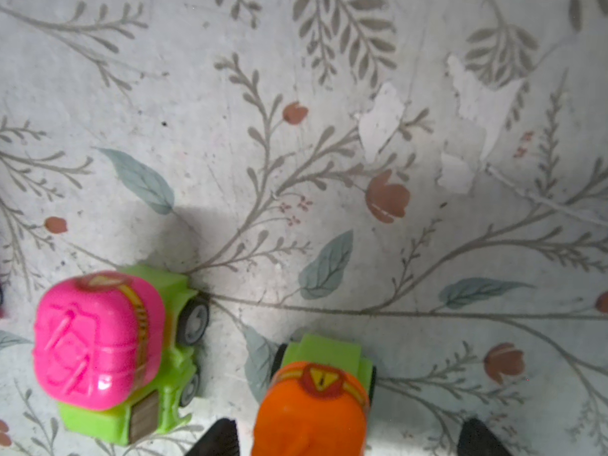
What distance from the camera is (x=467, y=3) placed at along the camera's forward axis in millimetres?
76

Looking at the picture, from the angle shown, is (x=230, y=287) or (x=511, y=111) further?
(x=230, y=287)

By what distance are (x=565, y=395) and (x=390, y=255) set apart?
65 mm

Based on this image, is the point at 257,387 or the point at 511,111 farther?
the point at 257,387

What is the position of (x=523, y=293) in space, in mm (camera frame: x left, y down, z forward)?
(-61, 17, 84)

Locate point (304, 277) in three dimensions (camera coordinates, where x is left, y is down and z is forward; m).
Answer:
(-0.001, 0.014, 0.101)

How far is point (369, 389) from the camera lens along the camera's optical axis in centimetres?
8.9

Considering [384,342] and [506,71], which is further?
[384,342]

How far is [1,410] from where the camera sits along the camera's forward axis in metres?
0.147

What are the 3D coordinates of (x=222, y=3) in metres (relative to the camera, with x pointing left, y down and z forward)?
(0.020, -0.054, 0.092)

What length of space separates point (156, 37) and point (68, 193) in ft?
0.178

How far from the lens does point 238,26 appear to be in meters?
0.092

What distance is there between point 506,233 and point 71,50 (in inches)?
5.12

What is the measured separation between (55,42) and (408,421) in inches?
5.83

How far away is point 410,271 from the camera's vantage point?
9.2 centimetres

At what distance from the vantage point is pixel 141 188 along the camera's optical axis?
0.110m

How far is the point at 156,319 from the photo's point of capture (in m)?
0.092

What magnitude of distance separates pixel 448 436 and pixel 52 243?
0.142 m

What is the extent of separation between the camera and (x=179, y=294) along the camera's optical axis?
0.104m

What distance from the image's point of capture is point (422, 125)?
0.275 ft

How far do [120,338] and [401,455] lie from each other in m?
0.090
